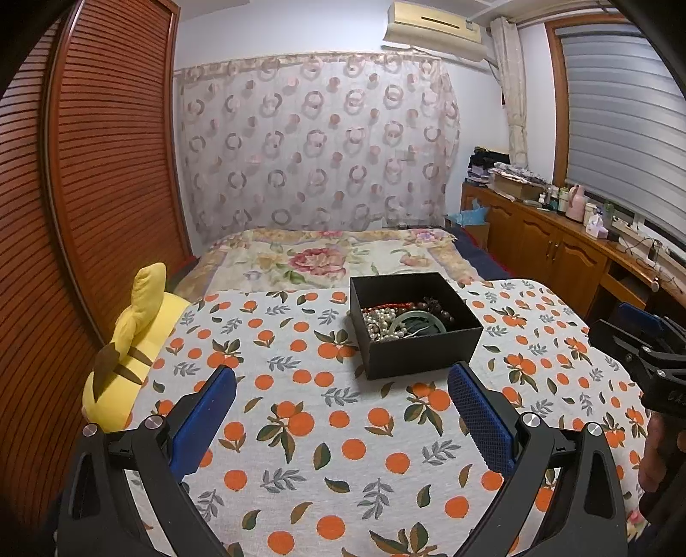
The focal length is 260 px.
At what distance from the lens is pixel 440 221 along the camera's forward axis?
219.0 centimetres

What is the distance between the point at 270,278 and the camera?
1032 millimetres

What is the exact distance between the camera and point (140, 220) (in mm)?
749

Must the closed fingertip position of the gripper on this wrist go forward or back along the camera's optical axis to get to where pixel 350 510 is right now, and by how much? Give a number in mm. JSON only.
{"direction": "forward", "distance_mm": 21}

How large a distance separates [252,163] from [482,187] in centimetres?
188.8

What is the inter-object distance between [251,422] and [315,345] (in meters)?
0.126

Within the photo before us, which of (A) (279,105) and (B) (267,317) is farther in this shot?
(A) (279,105)

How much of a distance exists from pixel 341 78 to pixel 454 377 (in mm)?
2217

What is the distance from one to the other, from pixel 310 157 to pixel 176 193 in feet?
3.836

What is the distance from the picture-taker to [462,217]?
1773mm

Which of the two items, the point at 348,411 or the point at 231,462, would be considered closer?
the point at 231,462

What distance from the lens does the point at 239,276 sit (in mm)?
997

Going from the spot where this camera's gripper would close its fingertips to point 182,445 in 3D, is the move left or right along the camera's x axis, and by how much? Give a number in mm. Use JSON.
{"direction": "left", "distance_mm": 48}

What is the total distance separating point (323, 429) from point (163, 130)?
4.220 feet

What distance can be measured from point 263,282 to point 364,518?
0.944 metres

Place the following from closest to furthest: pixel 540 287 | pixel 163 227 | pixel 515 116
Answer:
pixel 540 287 → pixel 163 227 → pixel 515 116

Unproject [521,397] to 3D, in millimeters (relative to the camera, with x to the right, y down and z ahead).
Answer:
(201, 119, 229)

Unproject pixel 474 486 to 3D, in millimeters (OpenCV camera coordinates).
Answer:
(112, 165, 156)

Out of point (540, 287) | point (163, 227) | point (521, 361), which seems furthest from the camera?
point (163, 227)

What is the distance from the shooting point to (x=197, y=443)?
0.221 ft

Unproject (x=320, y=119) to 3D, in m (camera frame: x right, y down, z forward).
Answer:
(-0.166, -1.325, 1.710)

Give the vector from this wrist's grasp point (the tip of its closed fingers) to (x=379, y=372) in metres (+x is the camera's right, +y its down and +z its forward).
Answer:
(0.039, 0.050, 0.134)

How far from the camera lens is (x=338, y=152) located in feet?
6.122

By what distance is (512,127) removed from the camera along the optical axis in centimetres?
151.6

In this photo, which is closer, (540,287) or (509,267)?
(540,287)

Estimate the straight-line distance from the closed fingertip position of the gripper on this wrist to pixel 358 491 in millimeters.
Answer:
130

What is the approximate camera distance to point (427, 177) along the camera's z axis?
6.552ft
